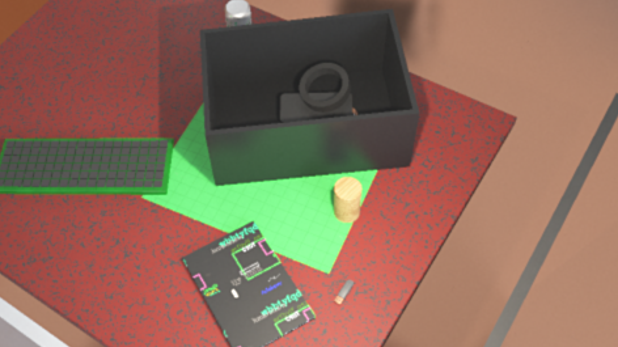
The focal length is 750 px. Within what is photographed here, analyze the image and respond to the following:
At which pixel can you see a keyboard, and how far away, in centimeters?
[84, 166], 147.6 centimeters

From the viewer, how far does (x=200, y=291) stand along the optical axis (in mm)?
1339

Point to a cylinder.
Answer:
(347, 199)

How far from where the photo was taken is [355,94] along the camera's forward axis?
158.7 cm

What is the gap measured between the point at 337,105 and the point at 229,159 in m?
0.249

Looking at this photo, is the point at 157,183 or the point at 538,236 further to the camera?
the point at 538,236

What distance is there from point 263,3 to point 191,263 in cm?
169.6

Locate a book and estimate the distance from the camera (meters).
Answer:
(248, 290), 1.340 meters

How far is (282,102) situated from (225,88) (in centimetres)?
14.6

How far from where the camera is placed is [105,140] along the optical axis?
1.515 metres

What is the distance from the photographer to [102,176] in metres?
1.464

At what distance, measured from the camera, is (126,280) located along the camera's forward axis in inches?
53.56

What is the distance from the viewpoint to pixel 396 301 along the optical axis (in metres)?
1.339

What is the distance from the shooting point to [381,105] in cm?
157.1

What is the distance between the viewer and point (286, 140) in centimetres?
137.0

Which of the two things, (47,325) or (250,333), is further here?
(47,325)

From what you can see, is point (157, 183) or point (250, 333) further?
point (157, 183)

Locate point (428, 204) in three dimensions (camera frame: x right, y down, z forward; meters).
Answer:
(0.223, 0.058, 1.445)

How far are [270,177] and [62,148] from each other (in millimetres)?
434

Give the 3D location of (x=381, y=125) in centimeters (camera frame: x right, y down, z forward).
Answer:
(12.9, -8.7, 136.5)
